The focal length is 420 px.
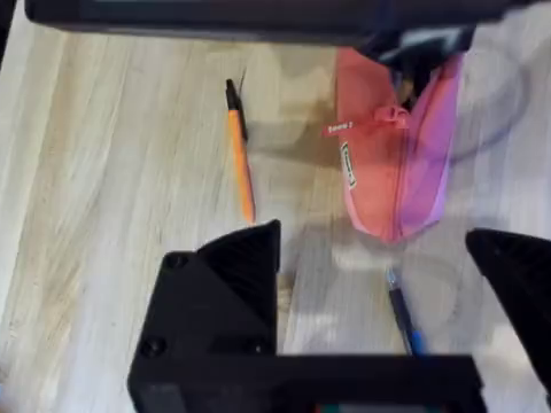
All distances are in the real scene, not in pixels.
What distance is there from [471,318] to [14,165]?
0.506 m

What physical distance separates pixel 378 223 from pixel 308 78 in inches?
6.54

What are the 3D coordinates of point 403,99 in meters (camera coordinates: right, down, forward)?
(0.091, -0.076, 0.295)

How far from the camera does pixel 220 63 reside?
1.423ft

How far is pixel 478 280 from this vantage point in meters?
0.343

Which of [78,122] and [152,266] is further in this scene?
[78,122]

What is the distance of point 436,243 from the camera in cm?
35.6

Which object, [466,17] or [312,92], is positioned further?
[312,92]

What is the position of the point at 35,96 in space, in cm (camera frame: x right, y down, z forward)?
(-28.1, -12.8, 49.3)

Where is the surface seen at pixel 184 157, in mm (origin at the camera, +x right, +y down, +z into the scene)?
(-94, -50, 431)

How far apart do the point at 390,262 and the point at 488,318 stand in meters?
0.088

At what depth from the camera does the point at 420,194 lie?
316mm

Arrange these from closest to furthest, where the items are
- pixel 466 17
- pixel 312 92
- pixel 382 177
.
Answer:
pixel 466 17 < pixel 382 177 < pixel 312 92

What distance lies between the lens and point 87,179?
459 millimetres

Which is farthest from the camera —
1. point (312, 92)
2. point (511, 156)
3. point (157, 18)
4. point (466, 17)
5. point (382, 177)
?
point (312, 92)

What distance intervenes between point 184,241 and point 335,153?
0.173 m

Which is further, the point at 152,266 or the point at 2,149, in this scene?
the point at 2,149

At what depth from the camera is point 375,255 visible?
1.207 feet

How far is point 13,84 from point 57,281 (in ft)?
0.806

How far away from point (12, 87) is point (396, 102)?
0.456 m

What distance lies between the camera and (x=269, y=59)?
1.378ft

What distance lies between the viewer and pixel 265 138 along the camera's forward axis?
410 mm

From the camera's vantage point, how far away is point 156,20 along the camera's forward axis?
0.125 meters
